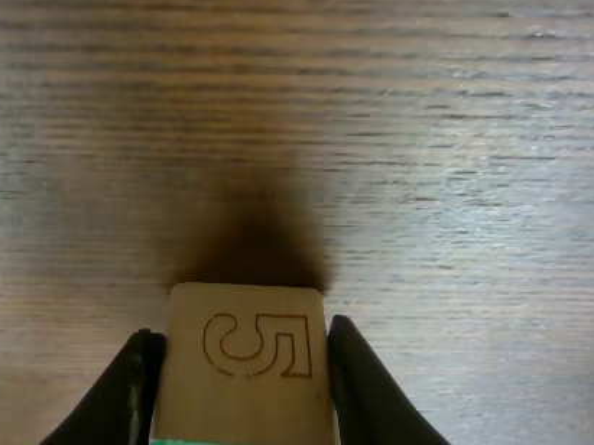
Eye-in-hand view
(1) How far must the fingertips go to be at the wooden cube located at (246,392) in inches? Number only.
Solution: 0.7
